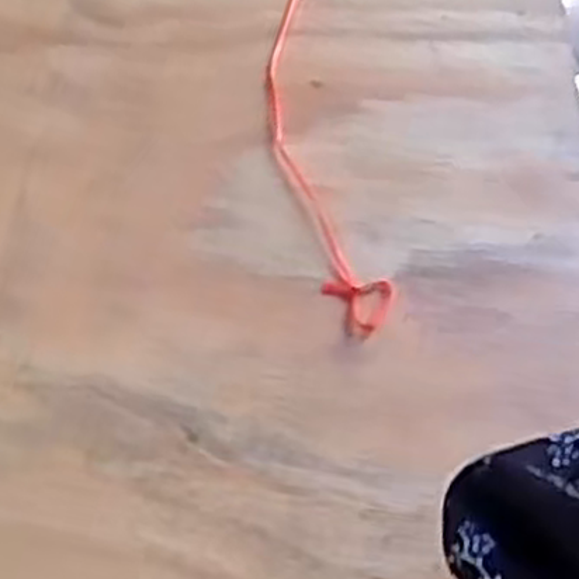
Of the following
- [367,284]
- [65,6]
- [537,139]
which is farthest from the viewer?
[65,6]

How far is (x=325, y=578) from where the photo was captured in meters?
0.458

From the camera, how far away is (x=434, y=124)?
0.589 metres

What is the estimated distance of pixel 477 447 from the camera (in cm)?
48.9

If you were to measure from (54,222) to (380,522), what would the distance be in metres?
0.230

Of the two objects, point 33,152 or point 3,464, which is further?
point 33,152

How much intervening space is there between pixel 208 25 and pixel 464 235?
8.54 inches

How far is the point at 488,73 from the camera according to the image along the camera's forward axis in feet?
2.006

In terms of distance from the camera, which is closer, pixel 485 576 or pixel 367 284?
pixel 485 576

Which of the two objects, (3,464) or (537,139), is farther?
(537,139)

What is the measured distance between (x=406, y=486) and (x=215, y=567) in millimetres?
89

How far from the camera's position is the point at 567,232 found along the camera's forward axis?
542 mm

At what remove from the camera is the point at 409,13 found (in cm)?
63.8

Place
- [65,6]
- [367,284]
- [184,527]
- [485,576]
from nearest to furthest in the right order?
1. [485,576]
2. [184,527]
3. [367,284]
4. [65,6]

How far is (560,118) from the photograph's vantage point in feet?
1.929

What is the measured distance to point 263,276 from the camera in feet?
1.756

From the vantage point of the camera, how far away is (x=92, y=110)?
602 mm

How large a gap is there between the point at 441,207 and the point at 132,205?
16.5 centimetres

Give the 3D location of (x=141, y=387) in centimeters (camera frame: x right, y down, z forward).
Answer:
(-7.0, 4.5, 50.6)

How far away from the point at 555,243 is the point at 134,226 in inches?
8.68

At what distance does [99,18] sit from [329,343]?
27.0 cm

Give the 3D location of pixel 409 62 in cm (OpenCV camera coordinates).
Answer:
(7.2, -13.6, 61.4)

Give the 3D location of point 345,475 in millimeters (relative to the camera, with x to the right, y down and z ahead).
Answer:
(25, 82, 480)
